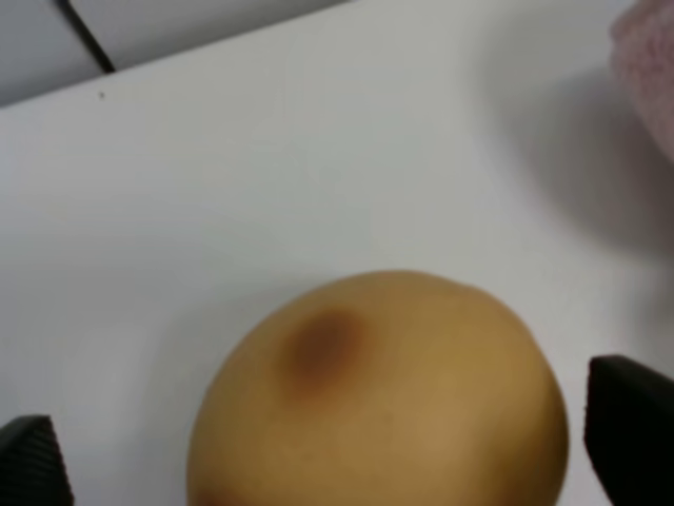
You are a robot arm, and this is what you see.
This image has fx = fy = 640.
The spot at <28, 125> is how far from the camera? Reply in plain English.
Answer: I'd estimate 214mm.
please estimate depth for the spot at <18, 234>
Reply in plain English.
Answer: Somewhere near 201mm.
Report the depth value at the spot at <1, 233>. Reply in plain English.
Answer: Its depth is about 201mm.
